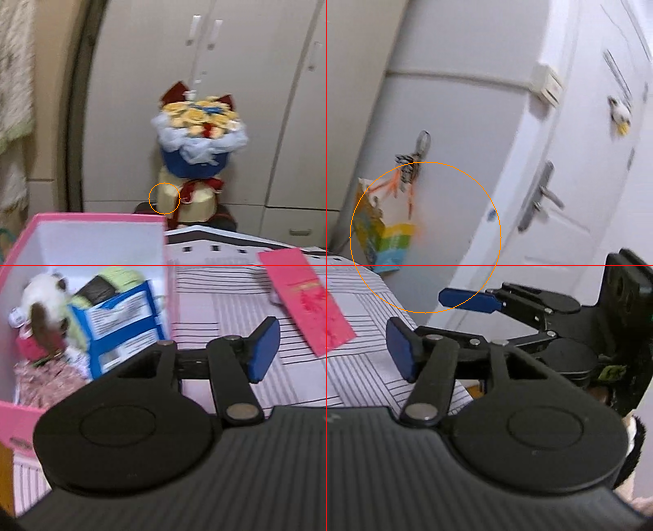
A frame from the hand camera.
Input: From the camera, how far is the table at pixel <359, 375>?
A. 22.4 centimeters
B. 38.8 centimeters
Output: B.
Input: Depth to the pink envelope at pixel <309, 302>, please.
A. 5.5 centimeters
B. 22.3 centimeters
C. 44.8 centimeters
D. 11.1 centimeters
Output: C.
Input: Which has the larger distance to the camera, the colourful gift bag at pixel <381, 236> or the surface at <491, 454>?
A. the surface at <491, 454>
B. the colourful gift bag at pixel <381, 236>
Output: B.
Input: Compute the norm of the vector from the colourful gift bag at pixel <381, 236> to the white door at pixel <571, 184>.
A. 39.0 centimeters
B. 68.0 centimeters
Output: B.
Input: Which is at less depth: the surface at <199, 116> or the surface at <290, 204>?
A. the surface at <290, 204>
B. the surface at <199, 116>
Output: B.
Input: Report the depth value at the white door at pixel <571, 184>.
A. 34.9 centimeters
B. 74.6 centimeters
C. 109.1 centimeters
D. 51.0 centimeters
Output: B.
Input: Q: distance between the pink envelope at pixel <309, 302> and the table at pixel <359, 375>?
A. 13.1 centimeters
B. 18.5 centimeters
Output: A.
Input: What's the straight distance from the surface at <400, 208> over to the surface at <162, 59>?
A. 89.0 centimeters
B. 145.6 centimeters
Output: A.
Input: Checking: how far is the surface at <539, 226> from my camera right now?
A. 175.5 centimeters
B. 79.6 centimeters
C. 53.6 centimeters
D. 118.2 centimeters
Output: B.
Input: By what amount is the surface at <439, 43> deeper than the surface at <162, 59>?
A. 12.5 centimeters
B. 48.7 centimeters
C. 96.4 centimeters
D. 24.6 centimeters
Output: A.
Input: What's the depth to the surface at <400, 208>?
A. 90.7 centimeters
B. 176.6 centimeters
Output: A.
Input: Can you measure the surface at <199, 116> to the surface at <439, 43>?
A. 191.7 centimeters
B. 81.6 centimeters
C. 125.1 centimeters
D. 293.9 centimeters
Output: B.
